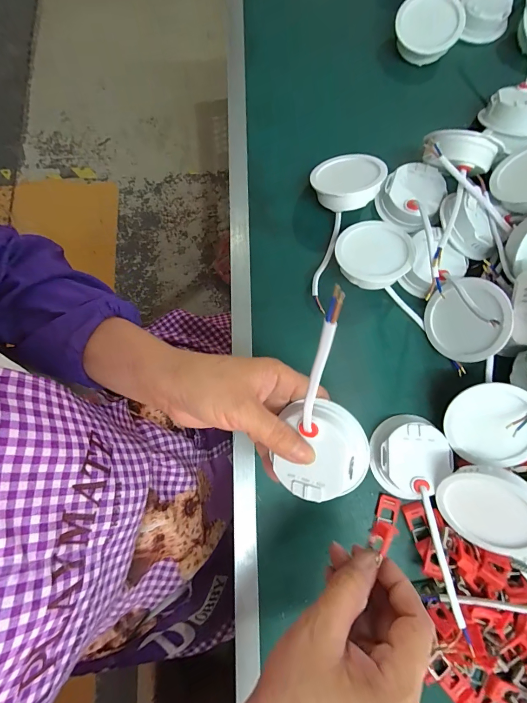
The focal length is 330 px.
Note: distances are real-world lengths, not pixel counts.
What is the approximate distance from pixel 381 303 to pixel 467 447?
149 mm

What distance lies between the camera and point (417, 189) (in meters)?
0.335

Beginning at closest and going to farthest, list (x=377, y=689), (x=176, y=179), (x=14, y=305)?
1. (x=377, y=689)
2. (x=14, y=305)
3. (x=176, y=179)

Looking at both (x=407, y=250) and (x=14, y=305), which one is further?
(x=407, y=250)

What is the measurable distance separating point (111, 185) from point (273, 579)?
4.736 ft

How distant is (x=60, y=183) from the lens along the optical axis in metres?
1.283

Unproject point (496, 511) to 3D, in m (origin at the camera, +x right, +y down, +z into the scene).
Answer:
(0.177, 0.121, 0.251)

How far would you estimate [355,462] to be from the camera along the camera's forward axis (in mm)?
217

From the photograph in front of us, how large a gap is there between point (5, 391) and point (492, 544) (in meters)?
0.360

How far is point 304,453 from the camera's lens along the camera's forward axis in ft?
0.725

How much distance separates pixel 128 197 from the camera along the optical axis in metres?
1.254

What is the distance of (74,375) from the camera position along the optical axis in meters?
0.264

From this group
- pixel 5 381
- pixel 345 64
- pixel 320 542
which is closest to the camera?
pixel 5 381

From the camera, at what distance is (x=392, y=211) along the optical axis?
343 millimetres

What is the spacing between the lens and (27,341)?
25.5cm

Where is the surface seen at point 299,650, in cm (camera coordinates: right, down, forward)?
(1.9, 16.2, 17.9)

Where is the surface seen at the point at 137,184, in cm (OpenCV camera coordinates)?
(-47.8, -63.4, 126.0)

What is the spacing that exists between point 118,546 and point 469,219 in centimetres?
39.1

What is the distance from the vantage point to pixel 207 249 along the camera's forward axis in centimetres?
121.8

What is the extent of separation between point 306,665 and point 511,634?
0.209 m

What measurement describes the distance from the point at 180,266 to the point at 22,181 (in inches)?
28.66

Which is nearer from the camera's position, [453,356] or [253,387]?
[253,387]

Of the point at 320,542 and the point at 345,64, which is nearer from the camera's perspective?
the point at 320,542
